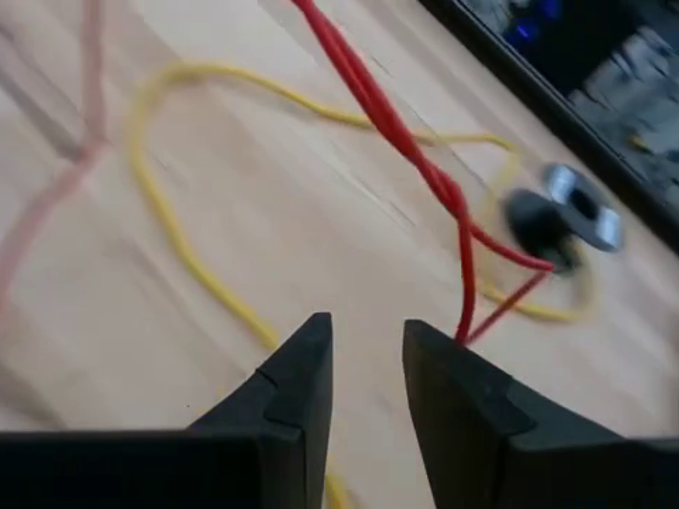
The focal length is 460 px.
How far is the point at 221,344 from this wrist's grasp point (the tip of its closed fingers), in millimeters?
90

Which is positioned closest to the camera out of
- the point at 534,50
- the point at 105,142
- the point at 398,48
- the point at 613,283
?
the point at 105,142

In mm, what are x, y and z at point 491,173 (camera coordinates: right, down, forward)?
(108, -58, 330)

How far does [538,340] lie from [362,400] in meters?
0.126

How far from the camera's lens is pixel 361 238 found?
0.241m

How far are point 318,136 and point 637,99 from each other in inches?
101.20

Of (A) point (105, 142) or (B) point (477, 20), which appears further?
(B) point (477, 20)

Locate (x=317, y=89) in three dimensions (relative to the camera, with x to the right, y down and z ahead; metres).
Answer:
(-0.014, -0.104, 0.288)

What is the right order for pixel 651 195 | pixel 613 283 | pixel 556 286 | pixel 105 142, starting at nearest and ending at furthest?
pixel 105 142, pixel 556 286, pixel 613 283, pixel 651 195

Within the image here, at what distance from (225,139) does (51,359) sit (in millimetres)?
132

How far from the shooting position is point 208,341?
17.7 cm

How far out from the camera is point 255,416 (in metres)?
0.060

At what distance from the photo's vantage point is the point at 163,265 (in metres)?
0.184

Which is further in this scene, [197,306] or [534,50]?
[534,50]

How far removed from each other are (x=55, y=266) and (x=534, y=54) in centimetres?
252.3

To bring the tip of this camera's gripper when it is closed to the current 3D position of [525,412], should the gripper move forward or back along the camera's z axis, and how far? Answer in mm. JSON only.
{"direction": "back", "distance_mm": 45}

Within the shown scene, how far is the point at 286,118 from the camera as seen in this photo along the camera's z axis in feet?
0.859

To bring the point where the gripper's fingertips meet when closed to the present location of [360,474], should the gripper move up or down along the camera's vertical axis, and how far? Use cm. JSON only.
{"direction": "down", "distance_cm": 6.7}

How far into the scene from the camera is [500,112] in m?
0.385

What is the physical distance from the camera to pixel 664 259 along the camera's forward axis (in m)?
0.380

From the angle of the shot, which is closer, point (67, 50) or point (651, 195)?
point (67, 50)

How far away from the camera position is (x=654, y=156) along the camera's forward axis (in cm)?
253.4

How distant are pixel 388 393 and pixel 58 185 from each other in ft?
0.535

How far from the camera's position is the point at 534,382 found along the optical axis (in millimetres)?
246

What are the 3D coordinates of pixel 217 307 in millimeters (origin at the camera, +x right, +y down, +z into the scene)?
(-50, 22, 186)

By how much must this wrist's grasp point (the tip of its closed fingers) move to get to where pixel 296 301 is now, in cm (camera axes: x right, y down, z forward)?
(-2.7, 0.2, 9.5)

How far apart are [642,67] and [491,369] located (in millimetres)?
2700
